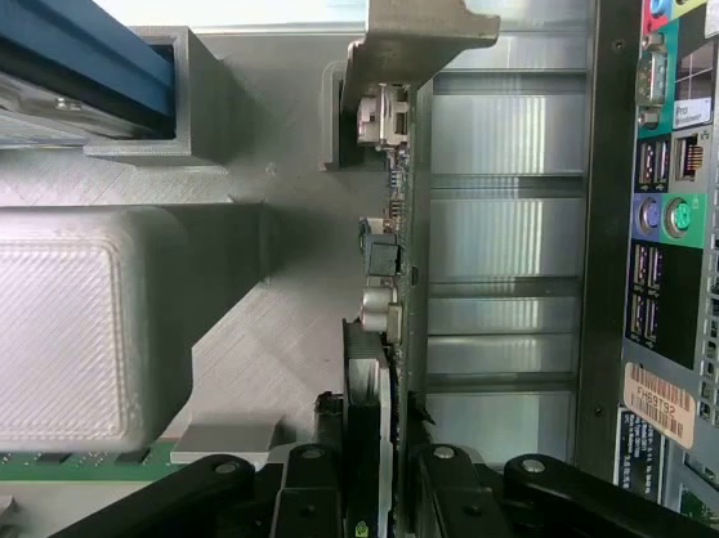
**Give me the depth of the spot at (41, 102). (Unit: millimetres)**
101 mm

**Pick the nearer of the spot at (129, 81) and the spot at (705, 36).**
the spot at (129, 81)

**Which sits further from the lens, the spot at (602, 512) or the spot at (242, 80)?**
the spot at (242, 80)

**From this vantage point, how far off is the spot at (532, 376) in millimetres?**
210 mm

